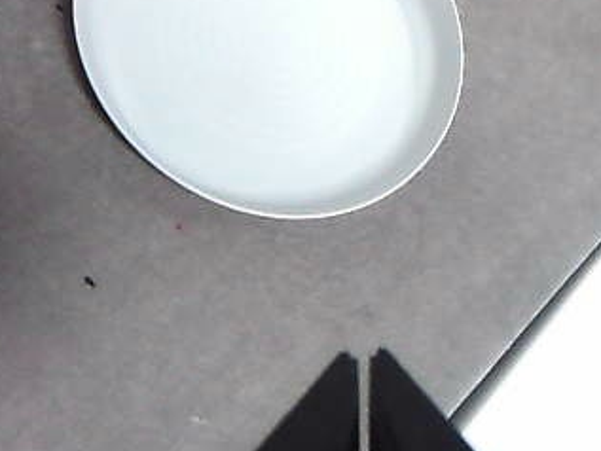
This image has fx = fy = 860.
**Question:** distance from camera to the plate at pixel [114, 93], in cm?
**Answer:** 37.9 cm

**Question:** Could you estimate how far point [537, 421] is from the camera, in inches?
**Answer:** 16.3 in

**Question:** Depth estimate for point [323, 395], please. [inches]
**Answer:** 4.3 in

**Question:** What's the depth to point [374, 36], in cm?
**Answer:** 42.9 cm

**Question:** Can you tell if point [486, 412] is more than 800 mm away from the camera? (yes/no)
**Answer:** no

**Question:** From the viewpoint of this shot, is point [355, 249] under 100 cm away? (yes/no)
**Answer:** yes

